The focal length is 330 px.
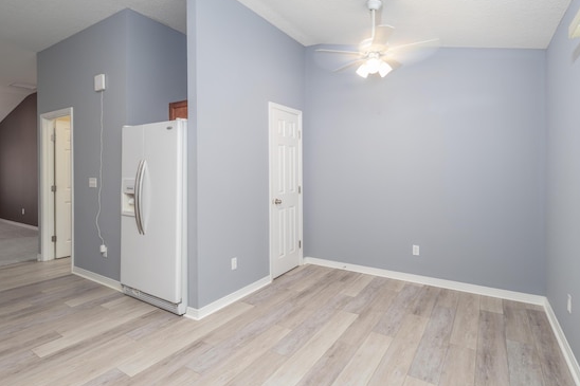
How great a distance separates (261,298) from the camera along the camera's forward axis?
341 cm

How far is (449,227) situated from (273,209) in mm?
2031

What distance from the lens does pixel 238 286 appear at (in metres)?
3.41

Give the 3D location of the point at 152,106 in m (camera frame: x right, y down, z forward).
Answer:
(-1.57, -0.99, 3.79)

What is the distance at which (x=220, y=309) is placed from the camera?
312 cm

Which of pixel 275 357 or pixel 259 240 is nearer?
pixel 275 357

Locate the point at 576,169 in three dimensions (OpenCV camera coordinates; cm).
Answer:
(193, -15, 226)

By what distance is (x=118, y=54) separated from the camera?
3.60 m

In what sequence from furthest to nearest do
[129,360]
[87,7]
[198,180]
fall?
[87,7] → [198,180] → [129,360]

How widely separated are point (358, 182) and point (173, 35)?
2.91 meters

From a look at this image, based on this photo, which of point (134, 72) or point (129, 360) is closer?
point (129, 360)

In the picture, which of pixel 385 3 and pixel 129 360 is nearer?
pixel 129 360

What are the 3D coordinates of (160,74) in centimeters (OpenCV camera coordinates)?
(-151, -138, 387)

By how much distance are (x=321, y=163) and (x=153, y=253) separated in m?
2.47

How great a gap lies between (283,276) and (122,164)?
7.39ft

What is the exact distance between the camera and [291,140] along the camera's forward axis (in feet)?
14.3

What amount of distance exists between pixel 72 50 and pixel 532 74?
17.2ft

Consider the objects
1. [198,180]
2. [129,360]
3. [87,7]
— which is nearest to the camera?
[129,360]

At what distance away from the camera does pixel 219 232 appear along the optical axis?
10.4 ft

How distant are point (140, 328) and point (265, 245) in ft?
5.11

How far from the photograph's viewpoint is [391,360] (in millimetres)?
2303

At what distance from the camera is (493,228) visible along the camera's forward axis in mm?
3535

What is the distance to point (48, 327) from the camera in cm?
271
